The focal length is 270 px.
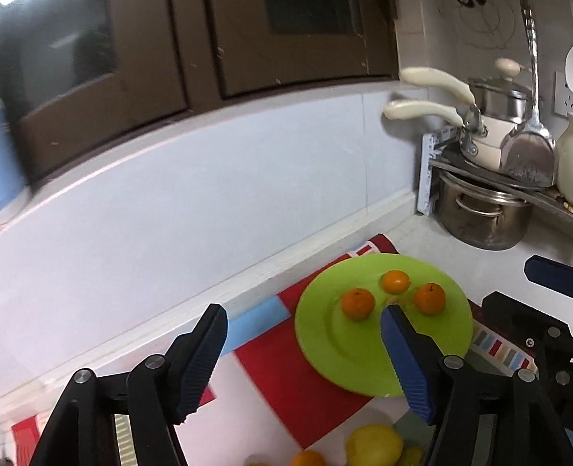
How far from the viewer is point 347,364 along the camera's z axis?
262 mm

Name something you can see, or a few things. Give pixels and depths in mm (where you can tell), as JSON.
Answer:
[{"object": "green plate", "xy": [351, 362], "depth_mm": 264}, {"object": "lemon", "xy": [374, 447], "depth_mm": 159}, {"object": "corner rack", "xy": [556, 205]}, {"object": "steel pot", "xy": [484, 212], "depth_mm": 307}]

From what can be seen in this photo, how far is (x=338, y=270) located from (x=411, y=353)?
304 mm

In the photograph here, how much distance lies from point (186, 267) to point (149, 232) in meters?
0.063

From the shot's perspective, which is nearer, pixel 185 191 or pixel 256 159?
pixel 185 191

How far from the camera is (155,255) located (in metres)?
0.271

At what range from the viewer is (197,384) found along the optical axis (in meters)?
0.078

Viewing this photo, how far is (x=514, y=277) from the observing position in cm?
31.2

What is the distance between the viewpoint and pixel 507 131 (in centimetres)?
28.0

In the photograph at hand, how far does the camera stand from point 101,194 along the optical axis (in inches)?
8.42

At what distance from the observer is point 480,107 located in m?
0.314

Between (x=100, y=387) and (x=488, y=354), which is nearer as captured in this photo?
(x=100, y=387)

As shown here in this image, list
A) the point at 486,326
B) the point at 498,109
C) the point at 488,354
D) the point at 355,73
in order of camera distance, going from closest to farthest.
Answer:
the point at 488,354 < the point at 486,326 < the point at 498,109 < the point at 355,73

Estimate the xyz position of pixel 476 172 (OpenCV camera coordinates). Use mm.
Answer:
(293, -96, 338)

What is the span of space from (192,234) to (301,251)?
15.7 cm

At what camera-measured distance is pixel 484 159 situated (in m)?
0.330

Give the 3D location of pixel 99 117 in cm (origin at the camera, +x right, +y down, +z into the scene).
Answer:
(-21.2, -12.9, 23.2)
